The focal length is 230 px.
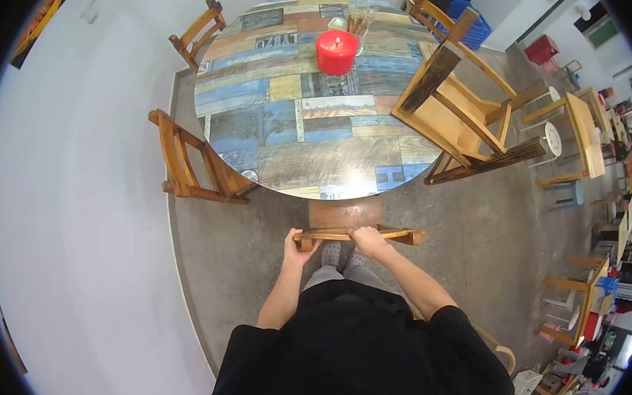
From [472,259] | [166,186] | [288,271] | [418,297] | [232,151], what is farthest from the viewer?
[472,259]

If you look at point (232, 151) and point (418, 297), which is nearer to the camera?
point (418, 297)

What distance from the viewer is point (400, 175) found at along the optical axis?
767 millimetres

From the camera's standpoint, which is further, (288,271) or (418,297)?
(288,271)

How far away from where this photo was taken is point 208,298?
1.459 m

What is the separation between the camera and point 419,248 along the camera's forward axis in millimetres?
1434

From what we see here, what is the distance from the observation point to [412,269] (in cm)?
46.5

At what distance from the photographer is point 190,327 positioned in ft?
4.144

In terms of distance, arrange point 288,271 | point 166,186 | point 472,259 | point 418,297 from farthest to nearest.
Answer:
1. point 472,259
2. point 166,186
3. point 288,271
4. point 418,297

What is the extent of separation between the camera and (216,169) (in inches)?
42.56

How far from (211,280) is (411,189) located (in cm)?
159.3

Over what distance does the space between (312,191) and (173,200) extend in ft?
4.279

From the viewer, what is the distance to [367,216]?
3.588 feet

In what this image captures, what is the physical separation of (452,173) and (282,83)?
85.5 cm

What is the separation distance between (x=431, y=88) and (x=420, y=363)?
2.328 feet

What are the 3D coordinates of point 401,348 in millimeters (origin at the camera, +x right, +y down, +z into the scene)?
(172, 307, 358)

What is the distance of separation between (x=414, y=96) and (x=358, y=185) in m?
0.363

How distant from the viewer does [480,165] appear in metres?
0.691

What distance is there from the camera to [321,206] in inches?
40.49

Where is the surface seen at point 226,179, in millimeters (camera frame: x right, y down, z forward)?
(-458, -92, 1081)

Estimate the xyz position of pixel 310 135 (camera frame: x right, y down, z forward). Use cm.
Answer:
(-1.9, -21.8, 77.0)

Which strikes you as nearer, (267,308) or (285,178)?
(267,308)

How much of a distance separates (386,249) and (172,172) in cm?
74.3
